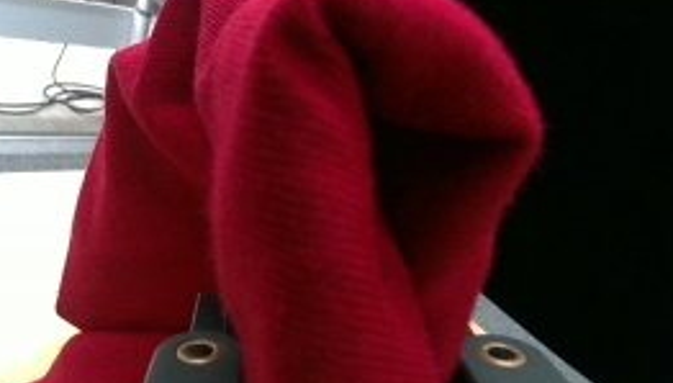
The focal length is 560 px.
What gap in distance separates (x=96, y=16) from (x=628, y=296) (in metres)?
1.75

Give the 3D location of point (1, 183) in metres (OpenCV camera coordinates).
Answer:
(-0.270, -0.007, 0.422)

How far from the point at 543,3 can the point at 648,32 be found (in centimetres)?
20.4

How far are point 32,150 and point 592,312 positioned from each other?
161.7 cm

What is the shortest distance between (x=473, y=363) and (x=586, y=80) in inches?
45.34

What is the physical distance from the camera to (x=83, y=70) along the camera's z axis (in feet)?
7.21

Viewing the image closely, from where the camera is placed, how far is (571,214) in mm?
1139

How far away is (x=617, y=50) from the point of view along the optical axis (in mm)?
1076

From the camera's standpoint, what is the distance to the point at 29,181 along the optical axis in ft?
1.43

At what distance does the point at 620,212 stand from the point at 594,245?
77mm

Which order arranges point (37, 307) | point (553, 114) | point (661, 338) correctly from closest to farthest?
point (37, 307) → point (661, 338) → point (553, 114)

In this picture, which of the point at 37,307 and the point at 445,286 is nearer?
the point at 445,286

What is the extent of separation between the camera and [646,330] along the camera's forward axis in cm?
104.2

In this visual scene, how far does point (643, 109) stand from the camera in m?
1.05

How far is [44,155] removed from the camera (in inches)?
67.35

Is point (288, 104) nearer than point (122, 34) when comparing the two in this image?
Yes

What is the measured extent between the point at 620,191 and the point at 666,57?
23.4cm

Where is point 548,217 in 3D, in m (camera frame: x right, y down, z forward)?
(0.419, 0.054, 1.172)

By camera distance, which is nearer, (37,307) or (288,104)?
(288,104)

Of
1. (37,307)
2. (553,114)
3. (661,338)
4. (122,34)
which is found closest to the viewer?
(37,307)

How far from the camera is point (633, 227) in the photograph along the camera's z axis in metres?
1.06

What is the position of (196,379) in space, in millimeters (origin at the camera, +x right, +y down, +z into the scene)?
(-18, 24, 69)

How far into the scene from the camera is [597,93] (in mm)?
1103
